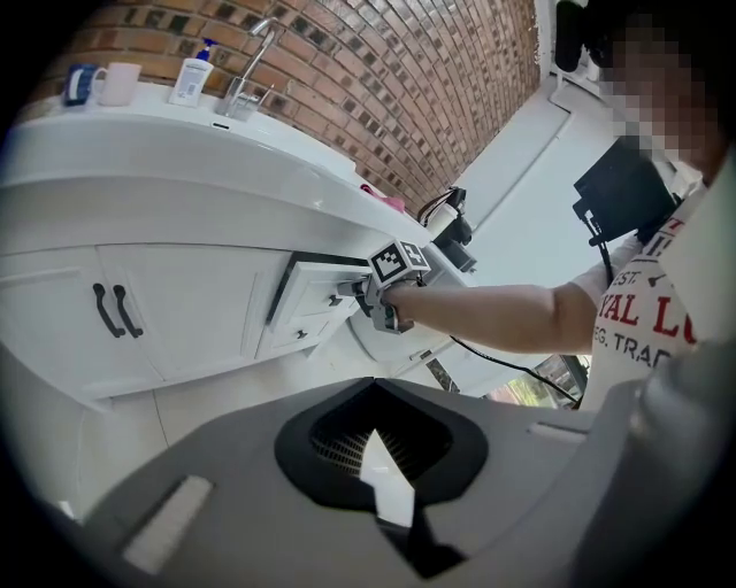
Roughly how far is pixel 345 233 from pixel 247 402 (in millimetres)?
680

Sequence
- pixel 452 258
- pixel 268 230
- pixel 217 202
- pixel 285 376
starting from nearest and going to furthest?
pixel 217 202
pixel 268 230
pixel 285 376
pixel 452 258

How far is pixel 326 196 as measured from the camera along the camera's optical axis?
0.709 feet

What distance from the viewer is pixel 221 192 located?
0.471 feet

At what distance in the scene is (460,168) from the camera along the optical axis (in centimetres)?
119.8

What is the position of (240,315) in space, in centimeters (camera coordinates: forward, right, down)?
(30.9, -26.9, 5.2)

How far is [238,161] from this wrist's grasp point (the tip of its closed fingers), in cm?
22.0

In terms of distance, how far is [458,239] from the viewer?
90.9 centimetres

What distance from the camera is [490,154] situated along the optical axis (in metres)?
1.112

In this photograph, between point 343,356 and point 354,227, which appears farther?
point 343,356

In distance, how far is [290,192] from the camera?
181 mm

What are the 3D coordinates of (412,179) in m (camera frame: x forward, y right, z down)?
(1.030, 0.279, -0.744)

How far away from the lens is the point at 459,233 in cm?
89.4

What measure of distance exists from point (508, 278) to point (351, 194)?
55.75 inches

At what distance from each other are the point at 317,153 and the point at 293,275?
577 mm

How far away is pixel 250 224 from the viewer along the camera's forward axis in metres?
0.199

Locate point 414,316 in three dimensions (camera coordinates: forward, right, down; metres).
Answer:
(0.288, 0.075, 0.044)

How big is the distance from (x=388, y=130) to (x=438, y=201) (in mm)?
494

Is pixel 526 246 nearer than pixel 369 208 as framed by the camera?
No

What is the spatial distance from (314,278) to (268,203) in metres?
0.180

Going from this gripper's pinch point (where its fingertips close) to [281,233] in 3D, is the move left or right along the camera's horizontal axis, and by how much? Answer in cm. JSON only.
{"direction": "left", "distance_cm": 14.6}

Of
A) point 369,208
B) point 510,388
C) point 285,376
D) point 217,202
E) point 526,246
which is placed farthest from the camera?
point 510,388

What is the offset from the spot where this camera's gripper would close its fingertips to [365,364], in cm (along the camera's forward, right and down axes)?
(85.8, -4.0, 38.3)

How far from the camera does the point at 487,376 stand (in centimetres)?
121.4

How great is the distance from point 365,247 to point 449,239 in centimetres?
68.6

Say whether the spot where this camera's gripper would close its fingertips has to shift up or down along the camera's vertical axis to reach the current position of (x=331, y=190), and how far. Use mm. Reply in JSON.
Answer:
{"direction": "up", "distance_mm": 189}

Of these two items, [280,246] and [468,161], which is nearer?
[280,246]
